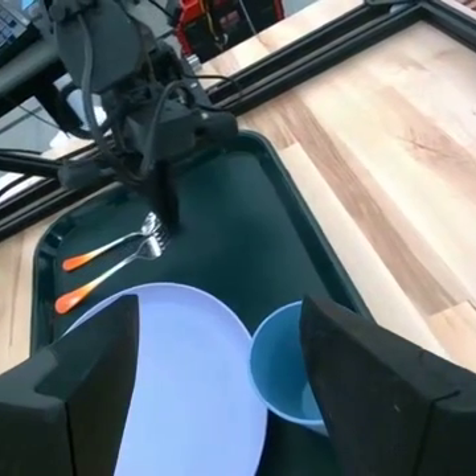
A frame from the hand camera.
In 3D, how far are the fingertips from the plate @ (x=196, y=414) (mm)?
316 millimeters
The cup: lateral and vertical shift needed to align the TCP (mm)?
64 millimeters to the right / 152 millimeters down
tcp to the tray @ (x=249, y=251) along the approach axis, how far
Measure in mm.
349 millimeters
How far does the tray sit to either side of the jaws (mm)?
66 millimeters to the right
how far the fork @ (x=152, y=245) from gripper fingers
Measure in mm.
443 millimeters
How much approach distance remains between the fingertips and the cup (mm)?
175 millimeters
